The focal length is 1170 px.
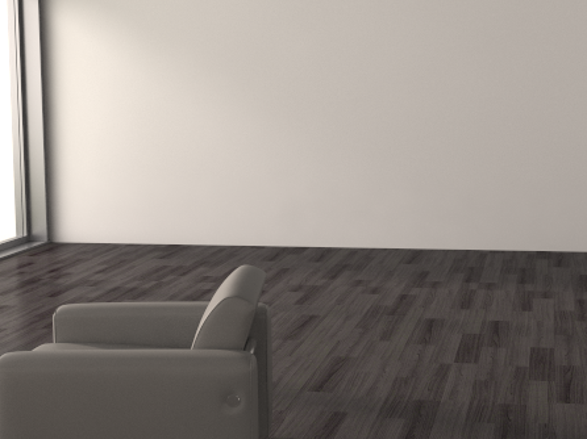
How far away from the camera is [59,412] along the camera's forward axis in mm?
3679

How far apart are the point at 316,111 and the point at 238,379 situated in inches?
236

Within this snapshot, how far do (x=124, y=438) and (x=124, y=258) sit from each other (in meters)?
5.54

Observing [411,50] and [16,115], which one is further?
[16,115]

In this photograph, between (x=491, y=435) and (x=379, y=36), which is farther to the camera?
(x=379, y=36)

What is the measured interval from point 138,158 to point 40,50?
48.6 inches

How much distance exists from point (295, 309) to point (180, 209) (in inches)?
117

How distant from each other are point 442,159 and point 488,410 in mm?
4571

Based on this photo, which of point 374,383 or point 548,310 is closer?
point 374,383

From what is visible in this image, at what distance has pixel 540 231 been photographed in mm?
9211

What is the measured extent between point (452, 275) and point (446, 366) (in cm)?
255

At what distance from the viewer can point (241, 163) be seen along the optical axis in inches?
380

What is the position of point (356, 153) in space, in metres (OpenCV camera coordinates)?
(0.51, -0.54, 9.44)

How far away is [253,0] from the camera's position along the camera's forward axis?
9.46m

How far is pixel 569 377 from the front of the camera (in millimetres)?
5425

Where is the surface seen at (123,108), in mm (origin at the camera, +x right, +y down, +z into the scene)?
(-1439, -939, 9812)

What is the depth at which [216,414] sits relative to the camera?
144 inches

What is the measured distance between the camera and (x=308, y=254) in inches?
363

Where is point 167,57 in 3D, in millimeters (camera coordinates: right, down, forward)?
(-1046, -1353, 9670)

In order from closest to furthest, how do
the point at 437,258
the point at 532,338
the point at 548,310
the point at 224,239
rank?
the point at 532,338 → the point at 548,310 → the point at 437,258 → the point at 224,239

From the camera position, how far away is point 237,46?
31.3ft

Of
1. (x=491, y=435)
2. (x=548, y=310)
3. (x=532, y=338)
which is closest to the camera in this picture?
(x=491, y=435)

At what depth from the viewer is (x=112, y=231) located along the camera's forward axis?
393 inches
